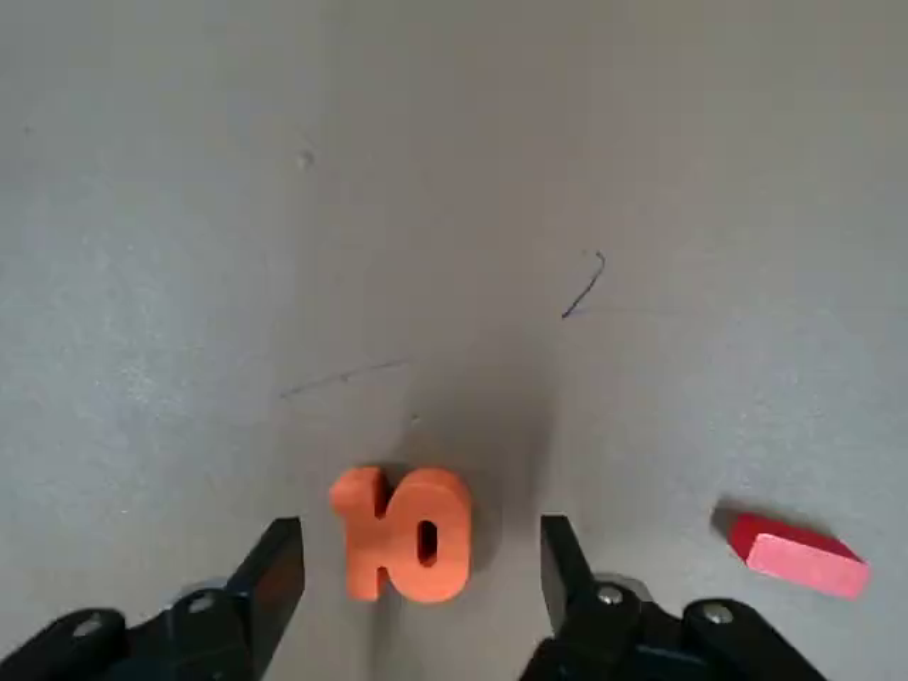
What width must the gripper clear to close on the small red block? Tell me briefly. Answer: Best guess: 1.5 centimeters.
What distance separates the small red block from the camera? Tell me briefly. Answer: Its depth is about 14.8 centimeters.
